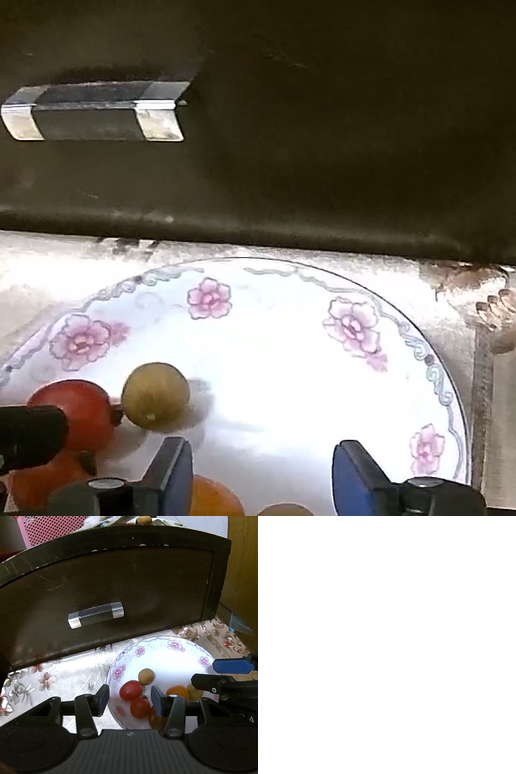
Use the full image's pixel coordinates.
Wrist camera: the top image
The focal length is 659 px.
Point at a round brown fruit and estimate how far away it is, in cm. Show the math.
Pixel: (156, 394)
Opposite edges: (152, 431), (160, 363)
Apparent size = sqrt((160 - 152)^2 + (431 - 363)^2) = 68 px
Real size: about 2.6 cm
Distance = focal length * real size / apparent size = 659 * 2.6 / 68 = 25.2 cm
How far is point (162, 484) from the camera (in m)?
0.11
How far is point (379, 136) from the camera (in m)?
0.26
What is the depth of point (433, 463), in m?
0.20
